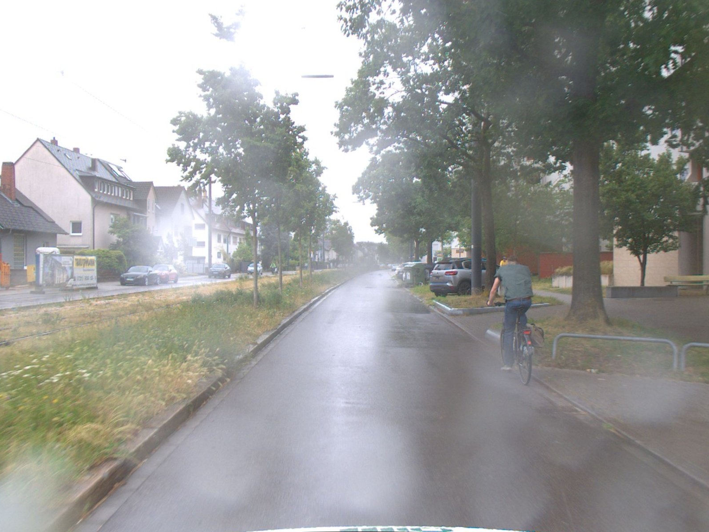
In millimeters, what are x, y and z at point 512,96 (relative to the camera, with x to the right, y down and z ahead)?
(3101, -3160, 13973)

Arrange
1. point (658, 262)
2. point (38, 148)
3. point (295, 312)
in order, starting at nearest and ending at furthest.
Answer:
point (295, 312)
point (658, 262)
point (38, 148)

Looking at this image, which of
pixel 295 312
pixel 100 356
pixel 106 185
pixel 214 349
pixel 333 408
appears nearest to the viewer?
pixel 333 408

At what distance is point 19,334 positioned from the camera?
1558 centimetres

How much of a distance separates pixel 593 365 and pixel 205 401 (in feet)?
19.6

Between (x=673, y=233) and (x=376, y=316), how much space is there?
50.6 ft

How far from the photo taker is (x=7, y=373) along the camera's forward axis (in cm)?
738

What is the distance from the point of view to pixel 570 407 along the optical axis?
26.7 ft

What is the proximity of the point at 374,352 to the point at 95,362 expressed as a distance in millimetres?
5606

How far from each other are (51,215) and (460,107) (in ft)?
176

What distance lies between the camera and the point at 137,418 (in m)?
6.16

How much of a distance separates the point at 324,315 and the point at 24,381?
1387 centimetres

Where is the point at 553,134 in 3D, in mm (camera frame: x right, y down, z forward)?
(3767, -2364, 13495)

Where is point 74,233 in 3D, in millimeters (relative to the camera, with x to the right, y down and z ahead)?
(-25177, -2746, 64440)

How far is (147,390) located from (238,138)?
42.1 ft

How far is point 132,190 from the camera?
75.8 m

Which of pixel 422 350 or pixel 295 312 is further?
pixel 295 312

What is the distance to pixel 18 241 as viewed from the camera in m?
51.5

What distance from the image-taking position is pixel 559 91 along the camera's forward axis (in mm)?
12294

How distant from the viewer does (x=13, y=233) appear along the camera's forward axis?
50425 millimetres

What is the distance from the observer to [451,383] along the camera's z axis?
941cm

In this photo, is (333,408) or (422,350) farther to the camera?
(422,350)

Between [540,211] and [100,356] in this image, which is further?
[540,211]
